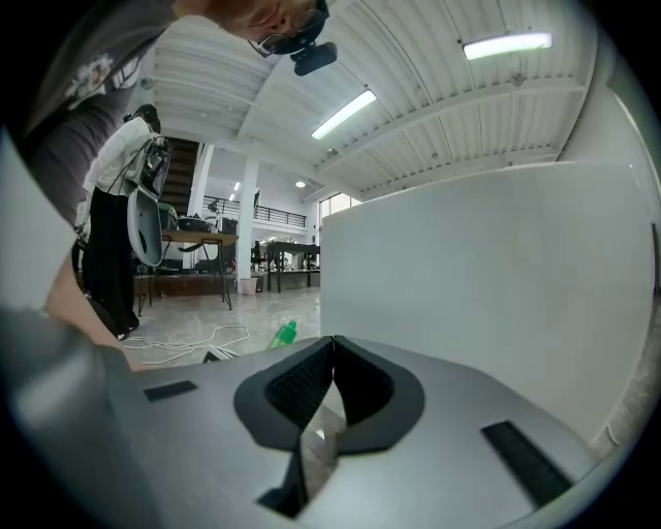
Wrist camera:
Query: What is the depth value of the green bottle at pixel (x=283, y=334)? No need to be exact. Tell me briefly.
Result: Approximately 250 millimetres.
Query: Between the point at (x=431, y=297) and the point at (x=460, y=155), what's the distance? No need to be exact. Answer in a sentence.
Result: It's about 4506 millimetres.
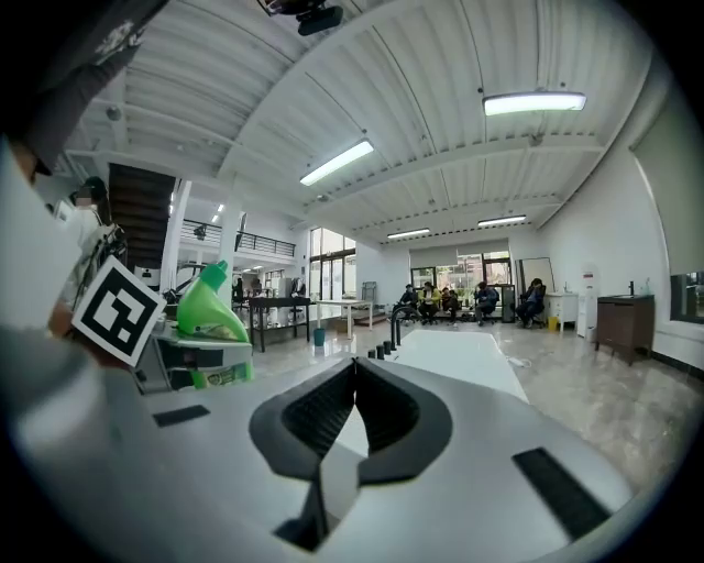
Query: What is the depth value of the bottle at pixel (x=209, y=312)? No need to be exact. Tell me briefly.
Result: Approximately 180 millimetres.
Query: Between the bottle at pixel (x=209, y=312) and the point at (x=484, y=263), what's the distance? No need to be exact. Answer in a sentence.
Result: It's about 6115 millimetres.
